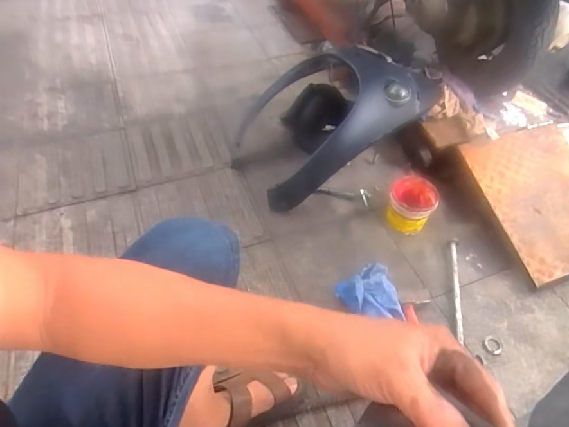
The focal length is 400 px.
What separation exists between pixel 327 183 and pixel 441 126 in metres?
0.367

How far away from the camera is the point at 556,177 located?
103.8 centimetres

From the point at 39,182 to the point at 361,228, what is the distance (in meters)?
0.869

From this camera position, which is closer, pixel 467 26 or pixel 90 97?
pixel 467 26

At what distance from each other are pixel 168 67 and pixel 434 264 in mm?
1146

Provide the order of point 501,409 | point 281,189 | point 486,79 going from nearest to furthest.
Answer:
point 501,409, point 281,189, point 486,79

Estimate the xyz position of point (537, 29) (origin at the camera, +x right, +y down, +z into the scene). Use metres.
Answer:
(0.701, -0.511, 1.066)

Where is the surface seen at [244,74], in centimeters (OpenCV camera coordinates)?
(-13.9, -49.1, 143.4)

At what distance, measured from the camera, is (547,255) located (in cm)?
96.8

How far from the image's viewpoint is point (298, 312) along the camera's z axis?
0.970 ft

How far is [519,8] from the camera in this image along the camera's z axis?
106.0 centimetres

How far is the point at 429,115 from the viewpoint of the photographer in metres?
1.156

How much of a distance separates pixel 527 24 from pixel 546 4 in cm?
6.8

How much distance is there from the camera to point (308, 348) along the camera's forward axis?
27.6 cm

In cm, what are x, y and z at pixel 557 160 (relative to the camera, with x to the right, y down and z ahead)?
(75.2, -14.6, 105.7)

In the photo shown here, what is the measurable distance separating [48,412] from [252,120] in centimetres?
108.5

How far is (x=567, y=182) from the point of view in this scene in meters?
1.033

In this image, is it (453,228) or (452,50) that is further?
(452,50)

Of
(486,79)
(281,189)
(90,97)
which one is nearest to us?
(281,189)

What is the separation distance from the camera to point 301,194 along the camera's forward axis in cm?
103.2

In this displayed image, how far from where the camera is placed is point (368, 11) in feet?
5.478

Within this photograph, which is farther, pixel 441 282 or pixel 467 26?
pixel 467 26

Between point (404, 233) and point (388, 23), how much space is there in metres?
0.995
